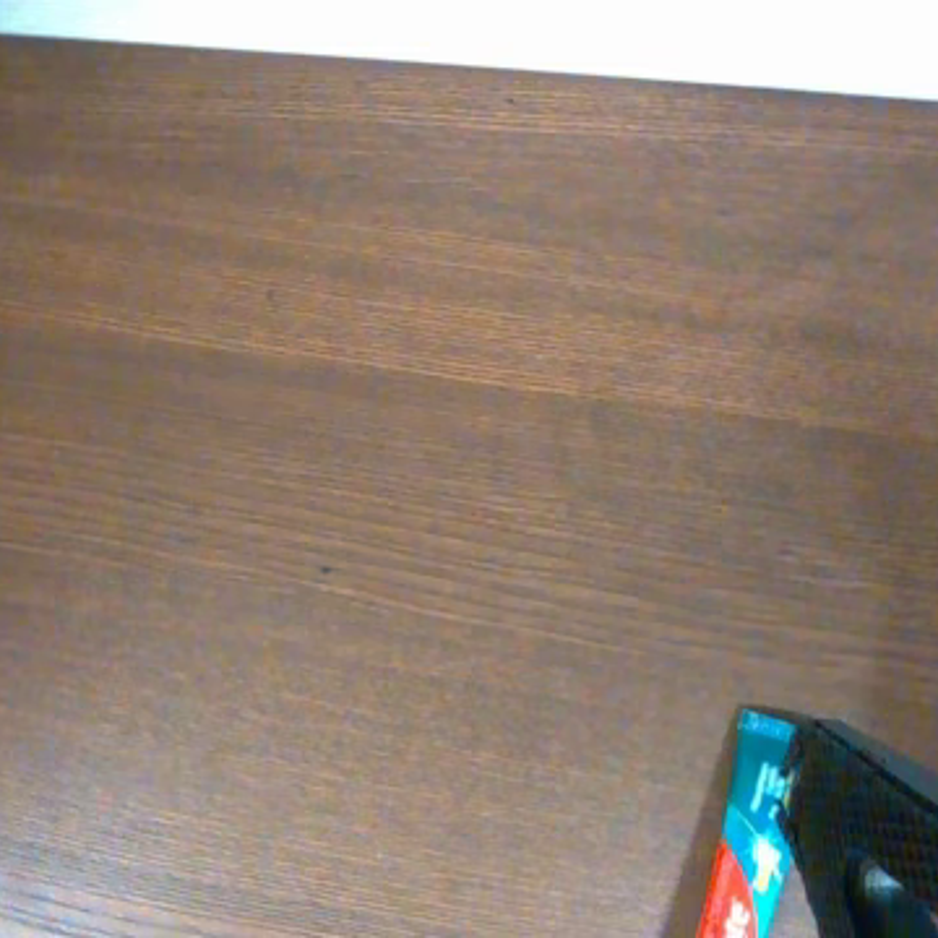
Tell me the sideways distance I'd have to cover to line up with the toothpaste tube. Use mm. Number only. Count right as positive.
138
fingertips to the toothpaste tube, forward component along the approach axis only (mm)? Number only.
153
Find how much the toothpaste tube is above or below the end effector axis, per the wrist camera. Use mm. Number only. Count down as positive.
205
